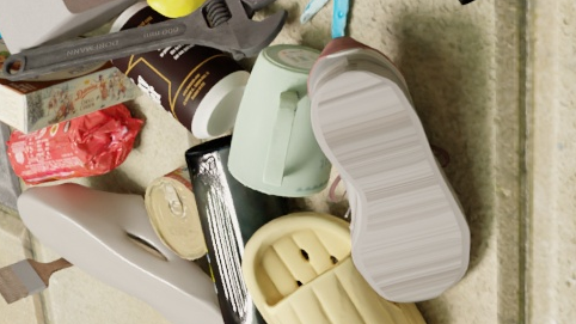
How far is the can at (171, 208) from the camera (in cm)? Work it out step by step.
Edges: (173, 170), (195, 261)
Actual size ≈ 9.0 cm
Size in the image = sqrt((195 - 173)^2 + (261 - 170)^2) = 94 px
Focal length ≈ 1100 px
Depth = focal length * actual size / size in the image = 1100 * 9.0 / 94 = 105.3 cm
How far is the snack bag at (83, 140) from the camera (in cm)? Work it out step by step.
Edges: (8, 159), (143, 124)
Actual size ≈ 14.4 cm
Size in the image = sqrt((143 - 8)^2 + (159 - 124)^2) = 139 px
Depth = focal length * actual size / size in the image = 1100 * 14.4 / 139 = 114.0 cm
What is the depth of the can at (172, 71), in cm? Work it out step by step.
Edges: (115, 19), (234, 126)
Actual size ≈ 14.1 cm
Size in the image = sqrt((234 - 115)^2 + (126 - 19)^2) = 160 px
Depth = focal length * actual size / size in the image = 1100 * 14.1 / 160 = 96.9 cm
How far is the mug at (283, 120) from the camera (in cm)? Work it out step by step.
Edges: (282, 43), (283, 197)
Actual size ≈ 12.2 cm
Size in the image = sqrt((283 - 282)^2 + (197 - 43)^2) = 154 px
Depth = focal length * actual size / size in the image = 1100 * 12.2 / 154 = 87.1 cm
